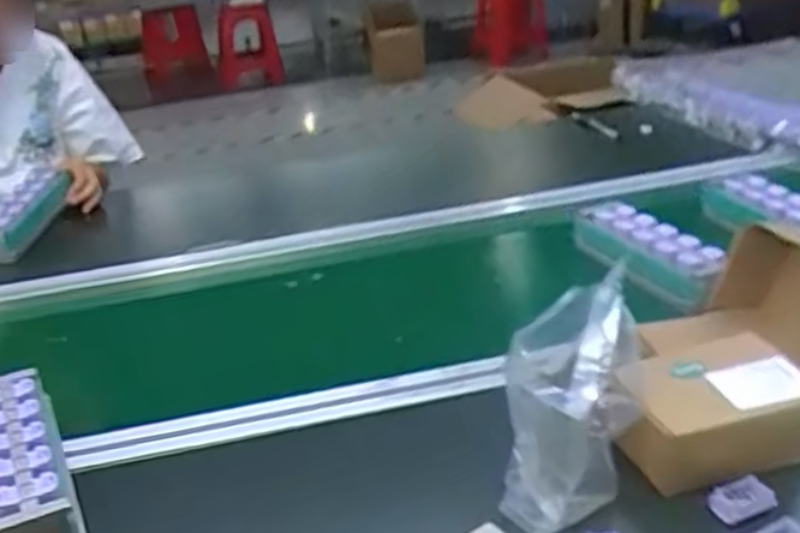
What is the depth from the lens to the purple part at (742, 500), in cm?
54.4
